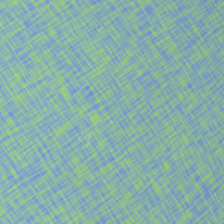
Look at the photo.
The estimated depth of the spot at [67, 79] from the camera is twenty-five centimetres.
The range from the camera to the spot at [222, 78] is twenty-eight centimetres.
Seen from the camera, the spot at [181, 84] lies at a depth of twenty-seven centimetres.
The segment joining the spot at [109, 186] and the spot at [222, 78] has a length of eleven centimetres.
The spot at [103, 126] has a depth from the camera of twenty-five centimetres.
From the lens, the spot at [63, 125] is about twenty-five centimetres away.
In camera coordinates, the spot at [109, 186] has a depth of twenty-five centimetres.
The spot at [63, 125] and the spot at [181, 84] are eight centimetres apart.
